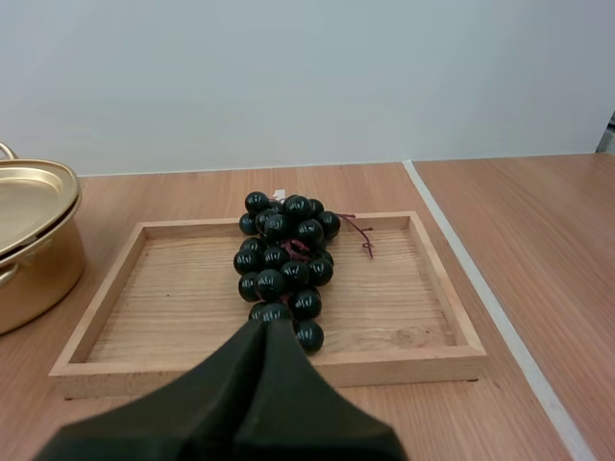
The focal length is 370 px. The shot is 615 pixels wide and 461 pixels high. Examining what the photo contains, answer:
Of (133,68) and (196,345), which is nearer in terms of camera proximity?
(196,345)

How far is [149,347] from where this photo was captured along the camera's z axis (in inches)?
9.87

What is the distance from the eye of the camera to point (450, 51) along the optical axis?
405mm

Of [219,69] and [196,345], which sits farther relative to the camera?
[219,69]

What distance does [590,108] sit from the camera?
1.480ft

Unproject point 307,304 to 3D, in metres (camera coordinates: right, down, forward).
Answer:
(-0.001, 0.046, 0.241)

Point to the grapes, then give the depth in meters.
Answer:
(284,264), 0.256 meters

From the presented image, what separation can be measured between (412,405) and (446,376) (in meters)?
0.029

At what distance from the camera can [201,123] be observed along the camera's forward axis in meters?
0.441

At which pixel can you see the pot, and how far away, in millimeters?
[34, 260], 256 millimeters

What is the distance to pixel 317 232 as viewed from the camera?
11.00 inches

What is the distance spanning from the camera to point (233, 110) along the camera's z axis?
434 millimetres

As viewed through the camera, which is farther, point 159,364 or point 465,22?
point 465,22

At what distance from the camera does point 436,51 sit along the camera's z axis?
405 mm

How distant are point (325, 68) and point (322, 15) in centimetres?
5.2

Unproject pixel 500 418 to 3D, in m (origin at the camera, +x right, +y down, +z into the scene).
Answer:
(0.110, 0.106, 0.213)

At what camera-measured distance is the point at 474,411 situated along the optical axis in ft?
0.710

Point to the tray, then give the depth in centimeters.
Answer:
(384, 299), 28.0 centimeters

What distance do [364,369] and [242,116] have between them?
32.7 cm

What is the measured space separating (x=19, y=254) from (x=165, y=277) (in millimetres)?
99
